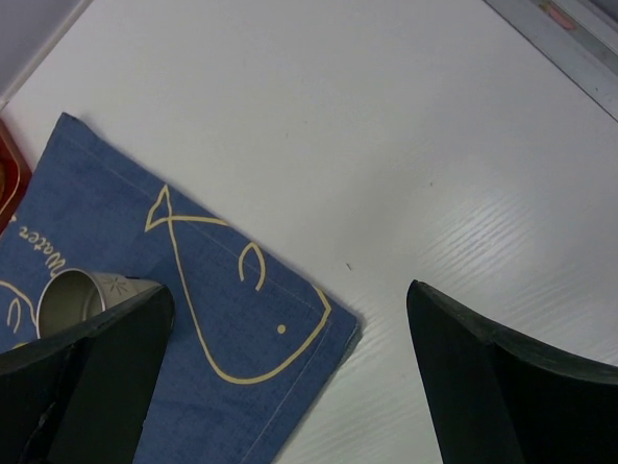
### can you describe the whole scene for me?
a dark blue cloth with yellow line drawings and some lettering lies on a pale, plain surface, with a greyish metal-looking cup tipped on its side on top of it. two dark gripper fingers reach in from the bottom, and the left one partly covers the cup. there's a bit of something red at the left edge and a grey strip in the top right corner.

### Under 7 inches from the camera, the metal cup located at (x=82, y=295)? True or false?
False

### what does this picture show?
a gripper's dark fingers over a pale surface, with a metallic cup lying on a blue cloth that has a yellow whale-like drawing on it.

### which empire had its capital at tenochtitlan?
the aztec empire

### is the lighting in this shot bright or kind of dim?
it's fairly dim and soft, with the far corners a bit darker.

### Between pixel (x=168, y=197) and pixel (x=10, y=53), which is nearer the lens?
Pixel (x=168, y=197)

